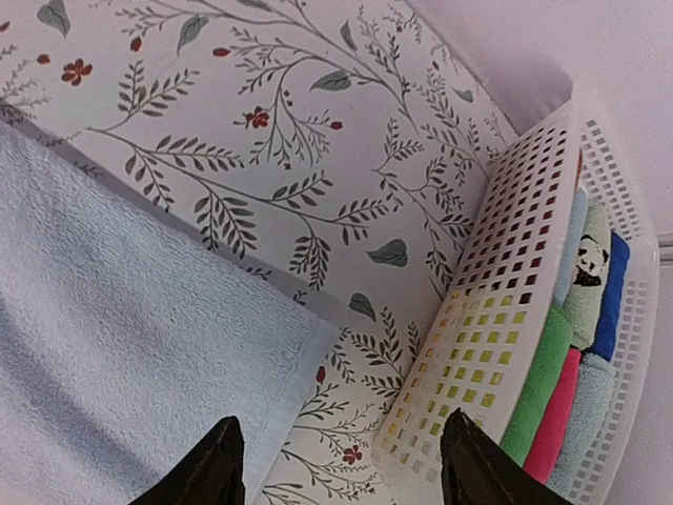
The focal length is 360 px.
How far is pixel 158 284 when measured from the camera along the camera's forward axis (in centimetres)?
15.9

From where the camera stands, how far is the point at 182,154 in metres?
0.167

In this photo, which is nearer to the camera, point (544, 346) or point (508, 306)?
point (508, 306)

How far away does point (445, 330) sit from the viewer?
21.0cm

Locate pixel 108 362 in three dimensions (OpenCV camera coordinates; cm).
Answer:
(-11.0, 5.4, 14.3)

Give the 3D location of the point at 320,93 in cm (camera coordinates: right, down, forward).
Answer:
(-1.1, -9.8, 21.0)

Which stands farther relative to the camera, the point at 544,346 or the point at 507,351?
the point at 544,346

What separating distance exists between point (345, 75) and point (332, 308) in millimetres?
152

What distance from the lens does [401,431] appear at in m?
0.185

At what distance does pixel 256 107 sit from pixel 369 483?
251mm

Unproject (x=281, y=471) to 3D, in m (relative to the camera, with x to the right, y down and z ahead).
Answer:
(-0.033, 0.130, 0.181)

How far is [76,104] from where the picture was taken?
13.9cm

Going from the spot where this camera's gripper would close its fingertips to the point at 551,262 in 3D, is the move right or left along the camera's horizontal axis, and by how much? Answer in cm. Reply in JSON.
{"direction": "right", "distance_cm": 9.5}

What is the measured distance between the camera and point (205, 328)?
0.169 m

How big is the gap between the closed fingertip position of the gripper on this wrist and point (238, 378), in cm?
9.9

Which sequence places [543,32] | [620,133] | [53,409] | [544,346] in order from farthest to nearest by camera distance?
[620,133] > [543,32] > [544,346] > [53,409]

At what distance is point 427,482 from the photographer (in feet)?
0.456

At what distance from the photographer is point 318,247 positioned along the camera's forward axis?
0.203 metres

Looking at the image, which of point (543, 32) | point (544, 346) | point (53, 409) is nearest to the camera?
point (53, 409)

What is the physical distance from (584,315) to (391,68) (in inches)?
9.75

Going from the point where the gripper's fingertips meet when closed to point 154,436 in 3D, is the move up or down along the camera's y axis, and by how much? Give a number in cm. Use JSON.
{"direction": "down", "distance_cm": 4.2}

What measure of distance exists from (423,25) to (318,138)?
16.5 cm

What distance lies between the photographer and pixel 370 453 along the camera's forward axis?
212 mm

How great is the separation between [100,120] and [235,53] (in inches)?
3.41

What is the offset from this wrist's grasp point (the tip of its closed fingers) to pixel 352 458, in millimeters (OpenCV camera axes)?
(8, 82, 112)

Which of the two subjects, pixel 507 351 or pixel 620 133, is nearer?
pixel 507 351

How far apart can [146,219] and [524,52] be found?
12.98 inches
